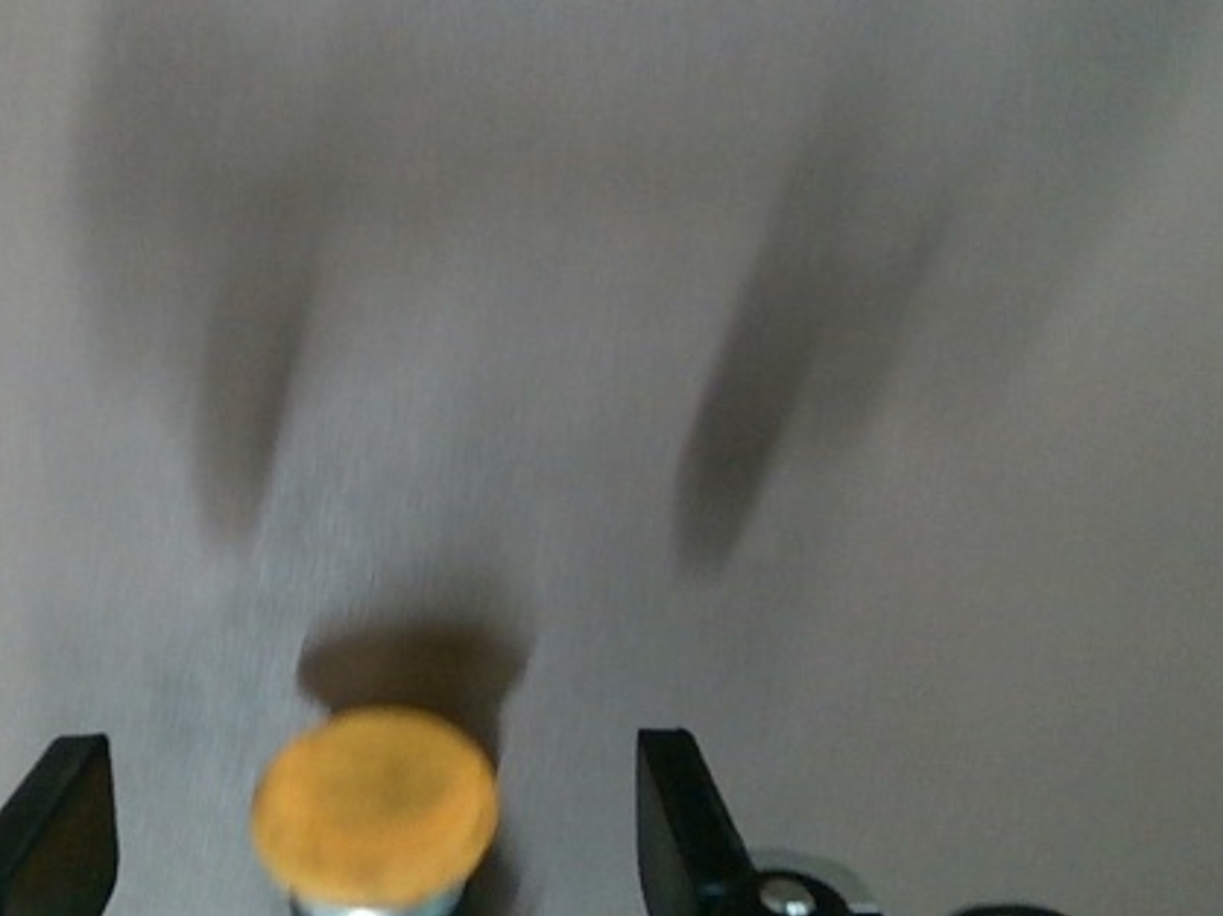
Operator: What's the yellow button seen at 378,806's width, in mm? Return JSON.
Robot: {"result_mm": 38}
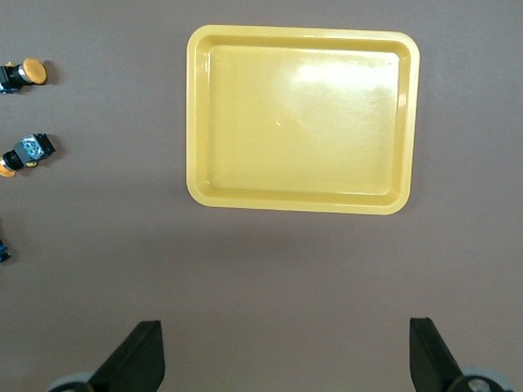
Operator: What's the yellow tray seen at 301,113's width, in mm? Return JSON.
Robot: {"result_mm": 331}
